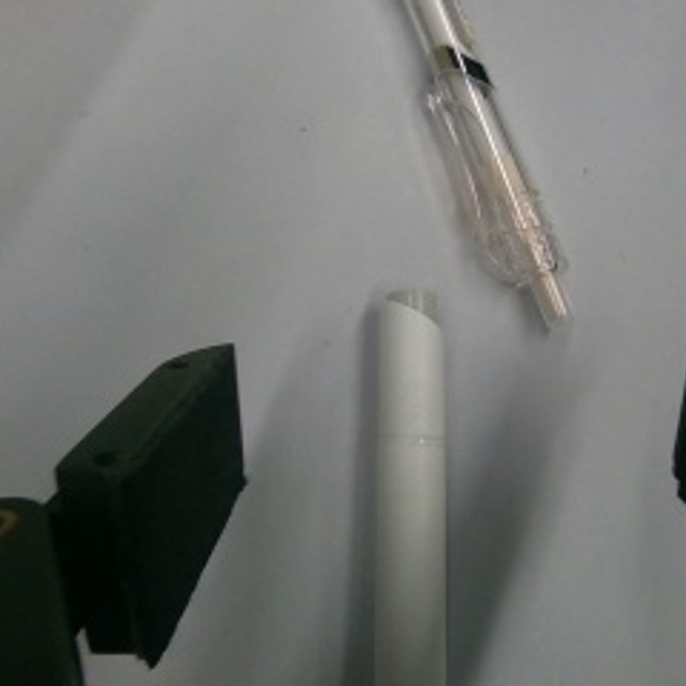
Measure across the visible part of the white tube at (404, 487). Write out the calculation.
Actual size ≈ 1.3 cm
Endpoints: (375, 487), (444, 487)
Apparent size = 444 - 375 = 69 px
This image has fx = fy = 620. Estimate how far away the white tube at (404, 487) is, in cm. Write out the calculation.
Depth = focal length × actual size / apparent size = 620 × 1.3 / 69 = 11.7 cm
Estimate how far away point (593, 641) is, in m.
0.125
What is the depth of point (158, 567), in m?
0.068
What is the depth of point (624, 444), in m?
0.135
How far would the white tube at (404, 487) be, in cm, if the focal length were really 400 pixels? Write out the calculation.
Depth = focal length × actual size / apparent size = 400 × 1.3 / 69 = 7.5 cm
